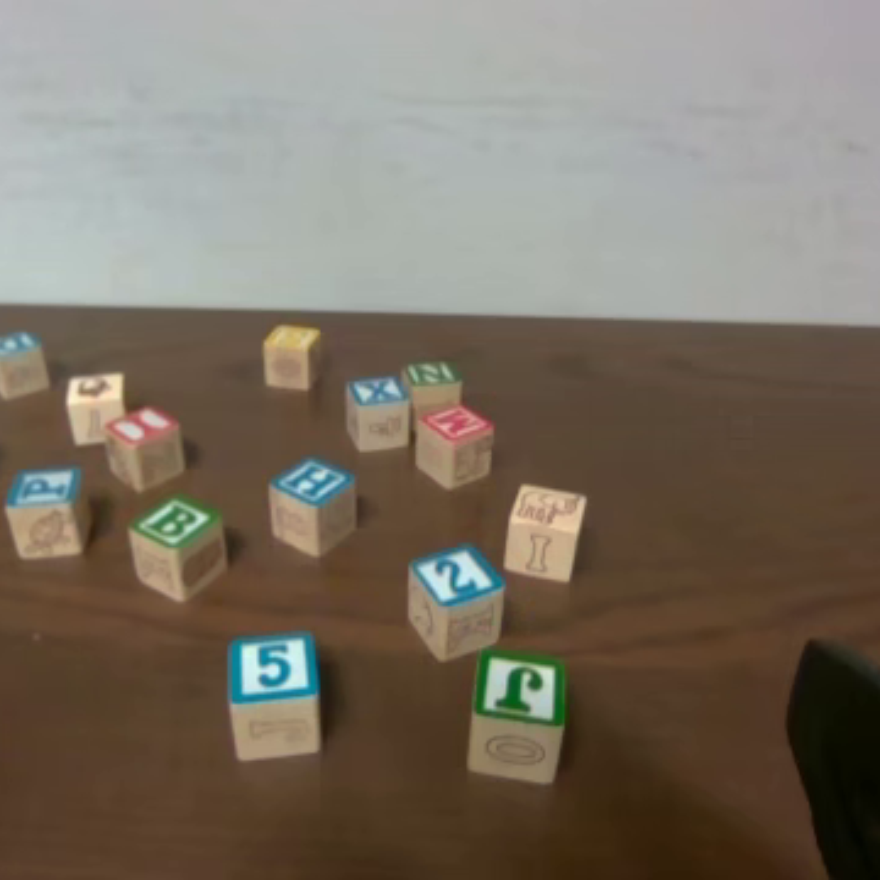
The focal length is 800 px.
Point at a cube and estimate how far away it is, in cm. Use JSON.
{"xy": [272, 663], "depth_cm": 27.7}
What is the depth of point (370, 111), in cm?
54.2
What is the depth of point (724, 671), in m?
0.312
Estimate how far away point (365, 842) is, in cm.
25.3
